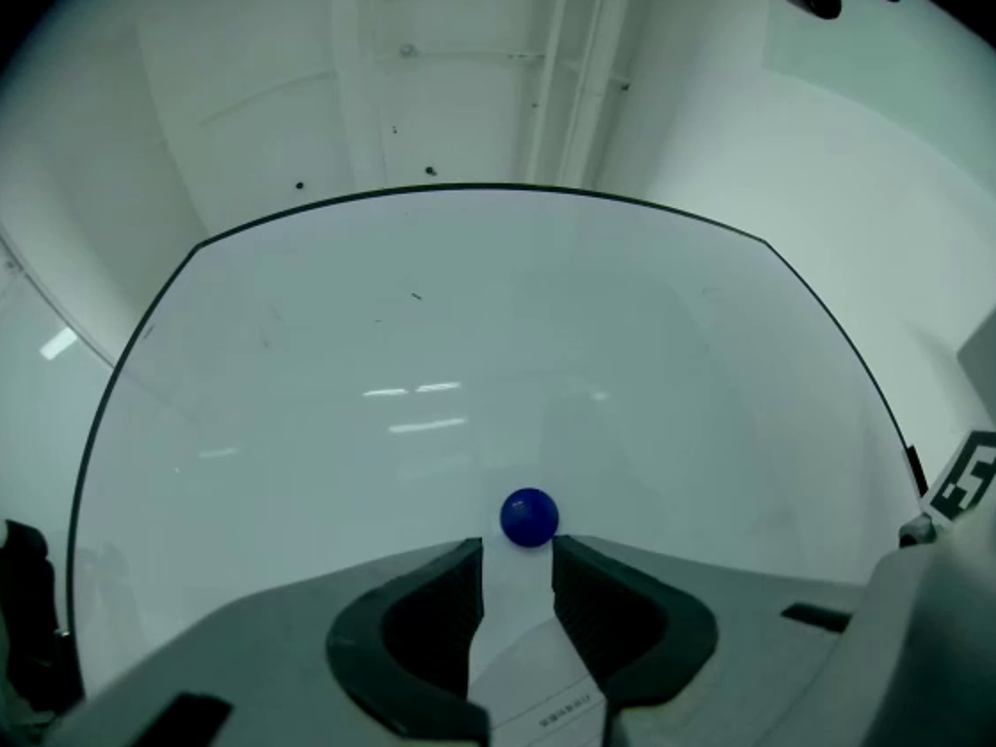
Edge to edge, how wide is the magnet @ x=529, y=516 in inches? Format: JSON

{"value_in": 1.1}

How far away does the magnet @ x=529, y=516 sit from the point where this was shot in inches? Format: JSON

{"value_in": 4.8}

